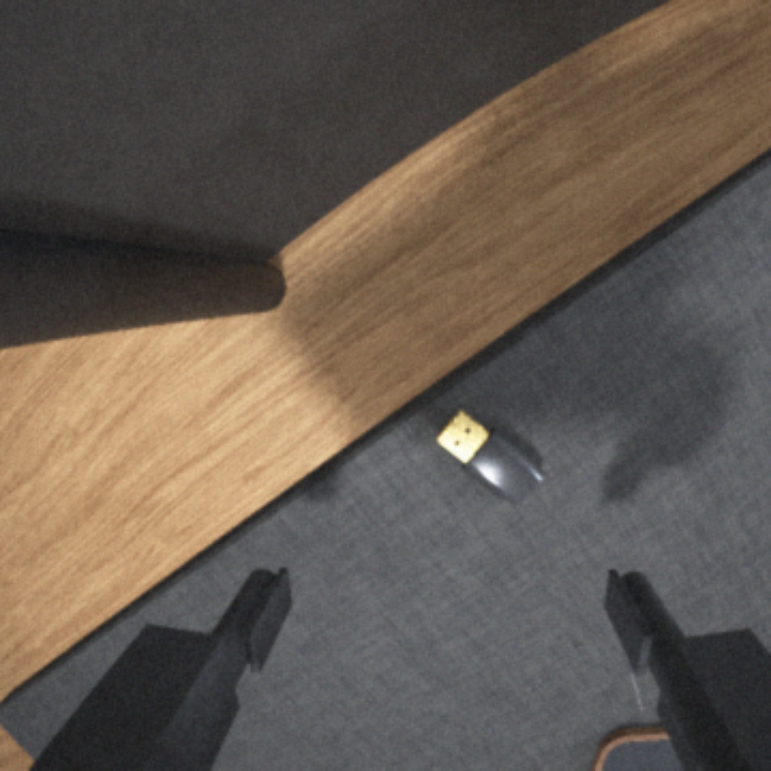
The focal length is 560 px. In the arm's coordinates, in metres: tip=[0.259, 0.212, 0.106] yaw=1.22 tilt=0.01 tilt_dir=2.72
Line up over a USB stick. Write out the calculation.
USB stick: pixel (491, 459)
Going straight down, the gripper lands at: (448, 533)
Offset right in the image: about 0.014 m
Offset up in the image: about 0.030 m
Image right, in the arm's axes = (cos(yaw), sin(yaw)) = (cos(1.22), sin(1.22)) = (0.344, 0.939)
Image up, in the arm's axes = (-sin(yaw), cos(yaw)) = (-0.939, 0.344)
Move = offset right * image right + offset up * image up = 0.014 * (0.344, 0.939) + 0.030 * (-0.939, 0.344) = (-0.023, 0.023) m
New position = tip + move = (0.259, 0.212) + (-0.023, 0.023) = (0.236, 0.235) m
Length of the move = sqrt((-0.023)^2 + 0.023^2) = 0.033 m
Lined up already (within 0.02 m)? 0.033 >= 0.02, so no
